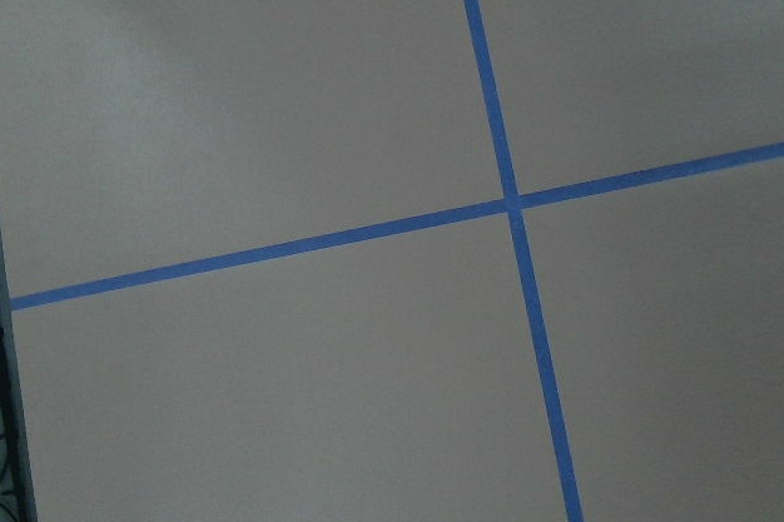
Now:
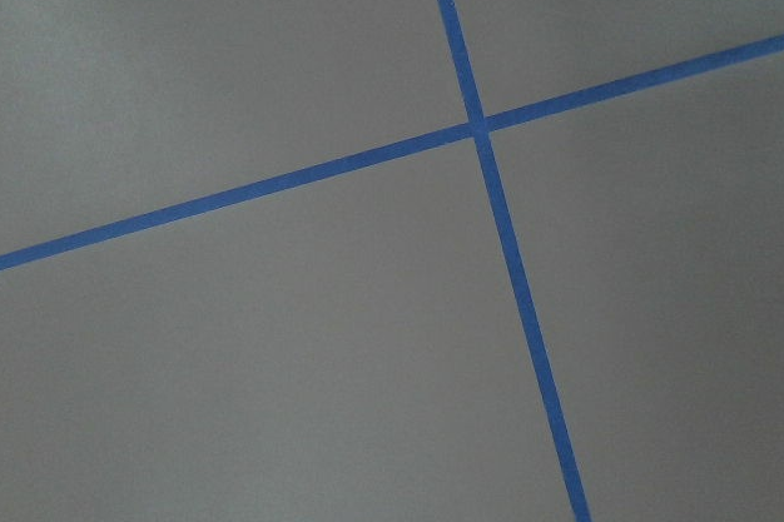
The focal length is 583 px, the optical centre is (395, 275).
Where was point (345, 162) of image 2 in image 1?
[388, 226]
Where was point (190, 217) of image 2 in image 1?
[245, 264]
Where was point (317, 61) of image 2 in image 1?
[370, 135]
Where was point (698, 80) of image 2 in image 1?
[717, 176]
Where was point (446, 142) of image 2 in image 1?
[482, 214]
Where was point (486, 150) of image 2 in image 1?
[518, 224]
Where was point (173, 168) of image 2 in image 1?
[233, 219]
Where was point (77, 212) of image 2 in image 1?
[143, 252]
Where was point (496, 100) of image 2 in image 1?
[531, 182]
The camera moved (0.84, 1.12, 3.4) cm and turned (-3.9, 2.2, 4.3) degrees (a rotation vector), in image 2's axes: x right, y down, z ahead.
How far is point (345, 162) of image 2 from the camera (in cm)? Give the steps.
In image 1: (388, 226)
Lens distortion: small
With the camera's turn undone = (388, 226) rotated by (3.9, -2.2, -4.3) degrees = (360, 187)
Shift in y = 187 − 162 = 25 px
Pixels from centre = 187 − 275 = -88 px
Depth = (focal length × move down − pixels from centre × move ahead) / shift = (583 × 1.12 − (-88) × 3.4) / 25 = (652.96 − (-299.2)) / 25 = 952.16 / 25 = 38.1 cm
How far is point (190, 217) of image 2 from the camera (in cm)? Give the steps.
In image 1: (245, 264)
Lens distortion: small
With the camera's turn undone = (245, 264) rotated by (3.9, -2.2, -4.3) degrees = (218, 236)
Shift in x = 218 − 190 = 28 px
Pixels from centre = 218 − 395 = -177 px
Depth = (focal length × move right − pixels from centre × move ahead) / shift = (583 × 0.84 − (-177) × 3.4) / 28 = (489.72 − (-601.8)) / 28 = 1091.52 / 28 = 39.0 cm
